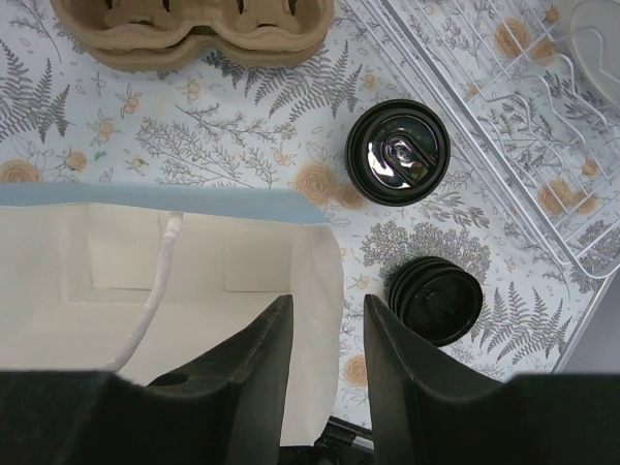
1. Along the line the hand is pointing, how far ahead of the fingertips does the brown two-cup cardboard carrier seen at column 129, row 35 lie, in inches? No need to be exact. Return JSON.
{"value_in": 11}
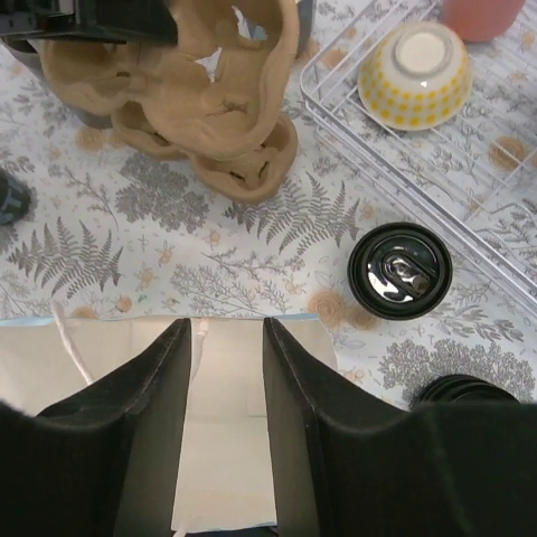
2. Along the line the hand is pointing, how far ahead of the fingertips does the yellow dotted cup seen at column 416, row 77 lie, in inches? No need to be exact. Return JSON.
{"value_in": 14}
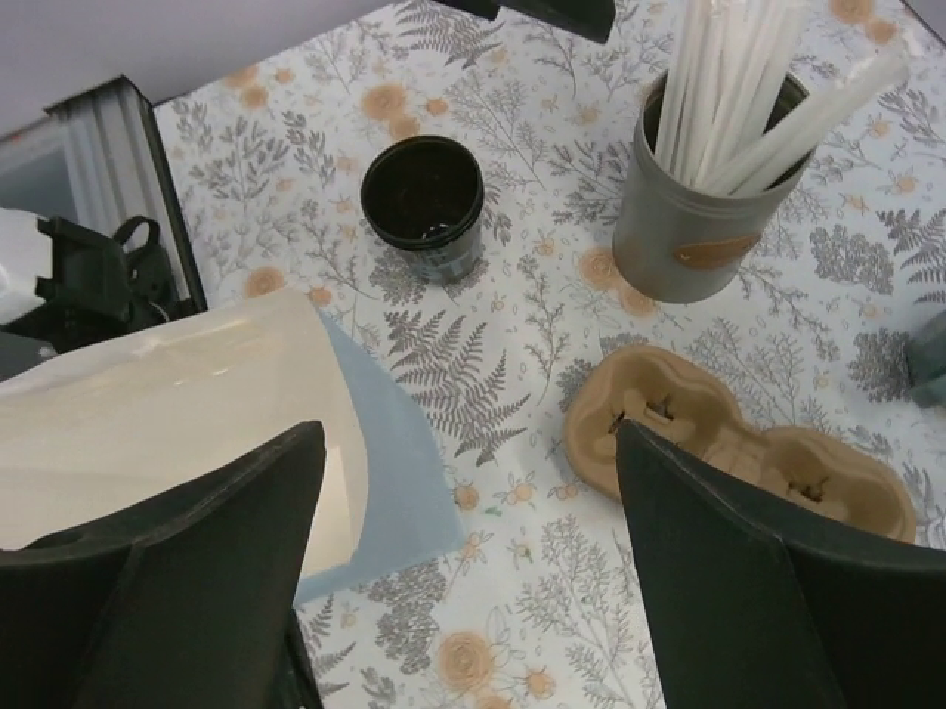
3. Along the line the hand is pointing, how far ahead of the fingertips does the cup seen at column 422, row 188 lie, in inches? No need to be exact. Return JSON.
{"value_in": 13}
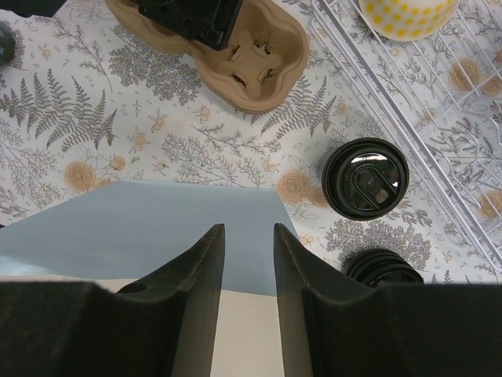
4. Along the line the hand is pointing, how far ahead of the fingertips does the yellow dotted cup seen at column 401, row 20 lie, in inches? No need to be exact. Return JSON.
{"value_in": 11}
